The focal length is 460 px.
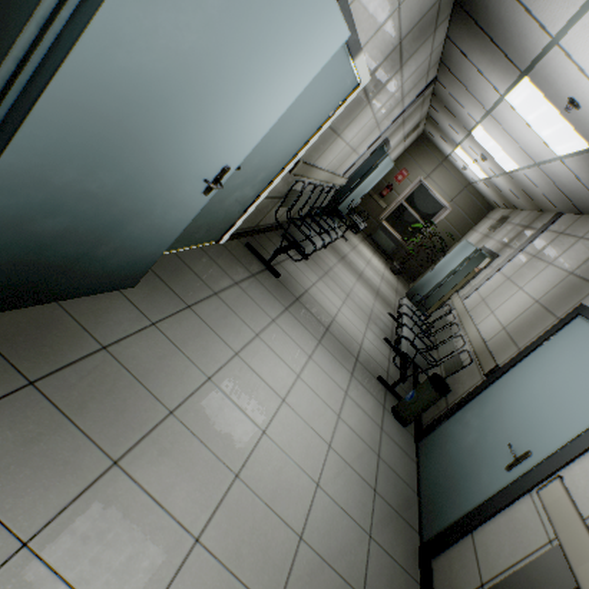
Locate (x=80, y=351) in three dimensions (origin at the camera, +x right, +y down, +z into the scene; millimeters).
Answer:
(-1070, 297, 2429)

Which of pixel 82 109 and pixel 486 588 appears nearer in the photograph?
pixel 82 109

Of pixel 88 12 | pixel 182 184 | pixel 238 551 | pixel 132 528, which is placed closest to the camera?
pixel 88 12

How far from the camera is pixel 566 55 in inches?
137

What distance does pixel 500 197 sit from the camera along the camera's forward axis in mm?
10594

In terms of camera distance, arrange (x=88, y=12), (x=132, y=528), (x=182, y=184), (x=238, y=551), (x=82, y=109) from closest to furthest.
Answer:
(x=88, y=12) < (x=82, y=109) < (x=132, y=528) < (x=238, y=551) < (x=182, y=184)

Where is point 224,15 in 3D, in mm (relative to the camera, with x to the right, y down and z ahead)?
(-243, -1002, 1718)

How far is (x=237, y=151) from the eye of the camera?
104 inches

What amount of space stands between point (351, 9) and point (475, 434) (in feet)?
11.2

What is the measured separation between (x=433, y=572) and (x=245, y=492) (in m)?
1.54

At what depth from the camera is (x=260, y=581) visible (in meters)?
2.13

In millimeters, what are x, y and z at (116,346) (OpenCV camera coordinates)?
(-974, 294, 2646)

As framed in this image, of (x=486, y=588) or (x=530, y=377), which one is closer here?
(x=486, y=588)

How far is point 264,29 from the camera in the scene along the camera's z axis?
1948 millimetres

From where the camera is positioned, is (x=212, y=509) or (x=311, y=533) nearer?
(x=212, y=509)

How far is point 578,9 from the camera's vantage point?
115 inches

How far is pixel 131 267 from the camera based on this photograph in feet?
9.35

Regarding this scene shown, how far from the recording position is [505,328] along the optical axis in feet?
17.4

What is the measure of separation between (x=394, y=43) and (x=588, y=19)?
1.65 metres

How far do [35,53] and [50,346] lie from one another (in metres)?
1.38

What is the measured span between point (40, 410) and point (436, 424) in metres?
3.79

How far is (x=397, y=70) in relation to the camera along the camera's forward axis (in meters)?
5.01

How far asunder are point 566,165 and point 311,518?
5.01m
